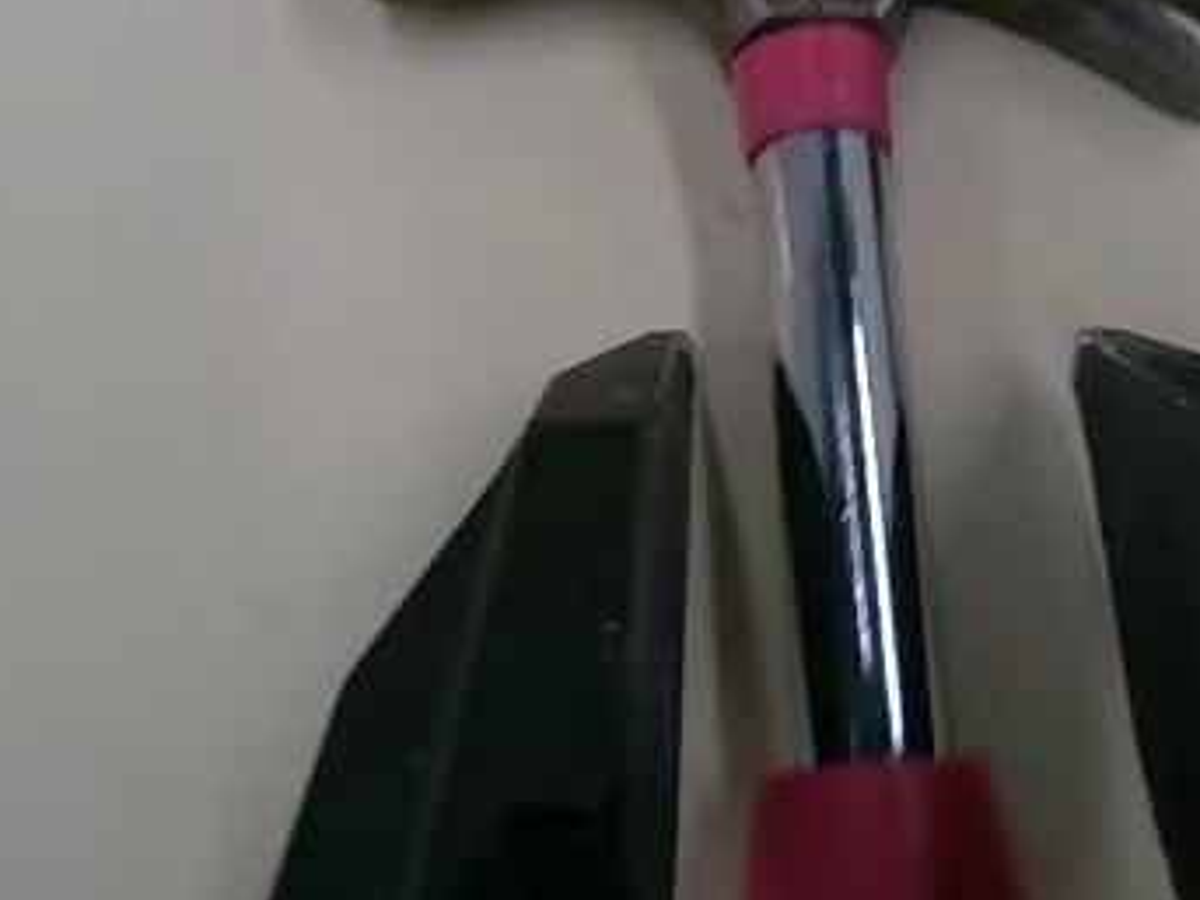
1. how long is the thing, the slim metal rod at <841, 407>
approximately 4.3 cm
